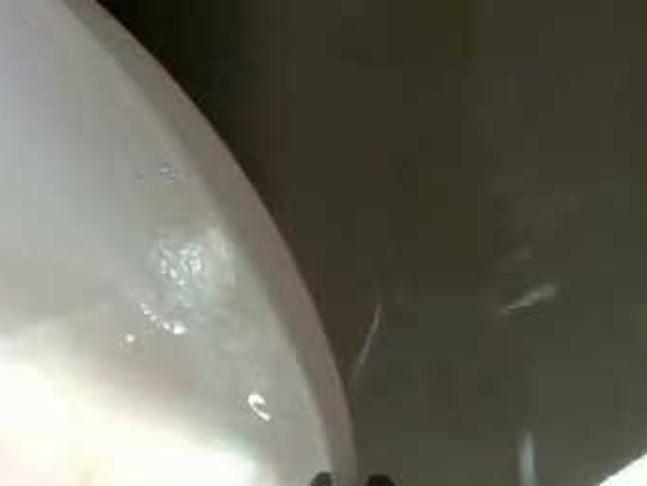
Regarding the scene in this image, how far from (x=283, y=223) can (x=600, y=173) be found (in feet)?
0.238

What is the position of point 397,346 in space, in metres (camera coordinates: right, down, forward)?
(0.019, 0.026, 0.152)

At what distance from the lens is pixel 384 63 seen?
134 millimetres

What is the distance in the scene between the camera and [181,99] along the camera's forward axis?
0.452ft

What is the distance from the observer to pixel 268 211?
0.146 metres

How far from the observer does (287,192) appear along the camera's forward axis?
14.5 cm

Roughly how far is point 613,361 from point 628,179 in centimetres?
4.5

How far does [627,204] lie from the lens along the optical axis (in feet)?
0.446

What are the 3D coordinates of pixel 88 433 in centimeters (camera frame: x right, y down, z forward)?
(-4.3, 3.5, 11.2)

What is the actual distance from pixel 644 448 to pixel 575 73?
9.6cm

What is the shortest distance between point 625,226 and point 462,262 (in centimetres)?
3.8

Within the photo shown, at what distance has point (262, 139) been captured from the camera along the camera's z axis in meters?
0.142

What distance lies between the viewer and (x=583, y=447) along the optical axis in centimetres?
15.3

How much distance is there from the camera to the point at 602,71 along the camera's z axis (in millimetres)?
129

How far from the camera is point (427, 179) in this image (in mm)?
140

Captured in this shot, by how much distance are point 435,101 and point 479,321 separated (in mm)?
53

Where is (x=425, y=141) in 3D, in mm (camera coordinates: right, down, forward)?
(23, -22, 138)

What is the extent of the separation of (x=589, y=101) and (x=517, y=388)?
7.0 cm
